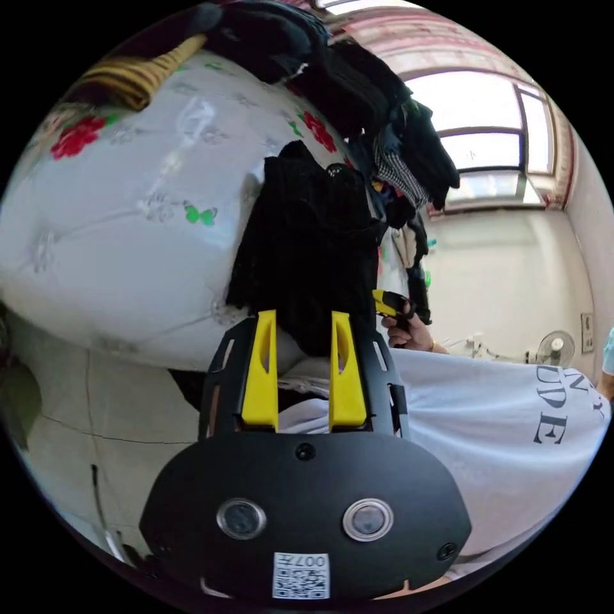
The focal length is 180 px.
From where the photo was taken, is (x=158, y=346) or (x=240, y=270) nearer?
(x=158, y=346)

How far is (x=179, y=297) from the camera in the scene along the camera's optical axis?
16.1 centimetres

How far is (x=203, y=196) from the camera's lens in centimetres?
17.6

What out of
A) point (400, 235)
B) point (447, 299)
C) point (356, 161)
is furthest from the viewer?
point (447, 299)

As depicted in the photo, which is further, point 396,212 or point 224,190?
point 396,212

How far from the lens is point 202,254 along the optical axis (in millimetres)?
180

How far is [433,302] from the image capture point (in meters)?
2.03

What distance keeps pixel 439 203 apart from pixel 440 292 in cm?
177.6

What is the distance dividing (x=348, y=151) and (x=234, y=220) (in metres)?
0.71

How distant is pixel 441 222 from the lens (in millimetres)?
2011

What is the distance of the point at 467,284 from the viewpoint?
5.699ft

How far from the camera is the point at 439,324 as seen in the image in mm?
1942

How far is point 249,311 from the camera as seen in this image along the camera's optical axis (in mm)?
226

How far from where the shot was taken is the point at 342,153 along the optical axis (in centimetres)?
52.5

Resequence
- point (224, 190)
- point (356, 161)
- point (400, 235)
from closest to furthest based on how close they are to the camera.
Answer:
point (224, 190)
point (356, 161)
point (400, 235)

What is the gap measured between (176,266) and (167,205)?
0.243 feet

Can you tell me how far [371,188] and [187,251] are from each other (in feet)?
2.65

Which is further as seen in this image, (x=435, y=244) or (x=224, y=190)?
(x=435, y=244)

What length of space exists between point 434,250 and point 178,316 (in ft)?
9.33

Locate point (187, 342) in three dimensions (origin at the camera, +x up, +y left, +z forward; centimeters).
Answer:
(-3.3, 13.4, 17.1)

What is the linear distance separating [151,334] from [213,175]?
0.712 feet

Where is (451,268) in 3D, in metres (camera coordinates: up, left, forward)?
(0.581, -1.893, 1.905)

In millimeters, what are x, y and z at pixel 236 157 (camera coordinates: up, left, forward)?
(247, 114, 209)
